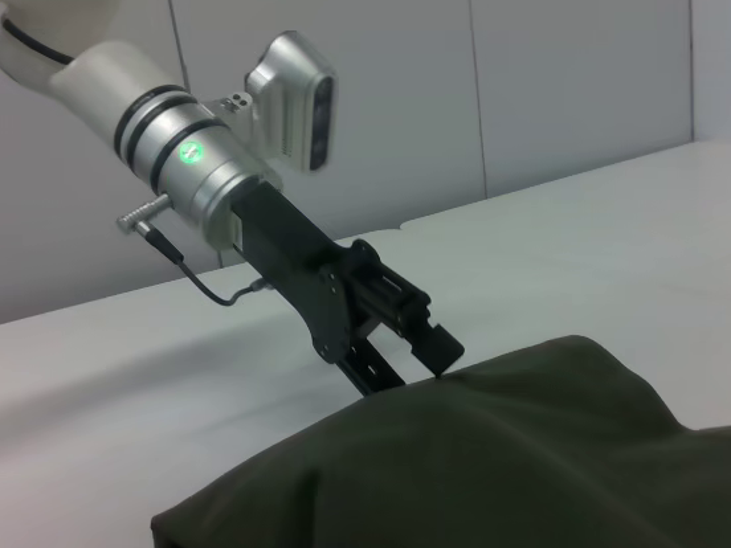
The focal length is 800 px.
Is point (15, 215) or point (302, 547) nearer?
point (302, 547)

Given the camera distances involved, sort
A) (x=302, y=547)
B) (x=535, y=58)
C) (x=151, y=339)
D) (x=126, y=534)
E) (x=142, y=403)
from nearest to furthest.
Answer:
(x=302, y=547) → (x=126, y=534) → (x=142, y=403) → (x=151, y=339) → (x=535, y=58)

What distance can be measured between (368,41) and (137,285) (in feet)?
1.311

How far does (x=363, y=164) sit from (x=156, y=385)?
0.502 meters

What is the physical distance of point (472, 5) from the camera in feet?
3.389

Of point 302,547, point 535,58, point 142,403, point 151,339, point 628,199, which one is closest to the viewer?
point 302,547

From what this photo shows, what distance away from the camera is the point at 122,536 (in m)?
0.391

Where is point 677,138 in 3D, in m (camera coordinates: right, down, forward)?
(0.478, -0.208, 1.236)

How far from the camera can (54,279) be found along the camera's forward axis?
85.0 cm

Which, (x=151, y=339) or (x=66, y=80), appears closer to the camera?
(x=66, y=80)

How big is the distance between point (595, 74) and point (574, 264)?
0.520 m

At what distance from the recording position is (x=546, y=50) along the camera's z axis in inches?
43.32

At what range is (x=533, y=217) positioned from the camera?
36.32 inches

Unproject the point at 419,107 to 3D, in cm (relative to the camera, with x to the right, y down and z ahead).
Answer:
(6.9, -21.3, 102.6)

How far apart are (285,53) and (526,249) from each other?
35.6cm

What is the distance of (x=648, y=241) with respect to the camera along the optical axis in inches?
30.14

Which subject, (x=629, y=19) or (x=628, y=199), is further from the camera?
(x=629, y=19)

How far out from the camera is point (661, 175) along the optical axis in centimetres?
105.1

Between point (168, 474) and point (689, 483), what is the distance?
0.266 metres

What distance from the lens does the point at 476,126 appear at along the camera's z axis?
1073 millimetres

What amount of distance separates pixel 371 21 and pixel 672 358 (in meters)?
0.617

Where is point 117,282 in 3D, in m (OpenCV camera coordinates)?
(-0.271, 0.009, 0.880)

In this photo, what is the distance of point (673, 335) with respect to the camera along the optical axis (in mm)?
535
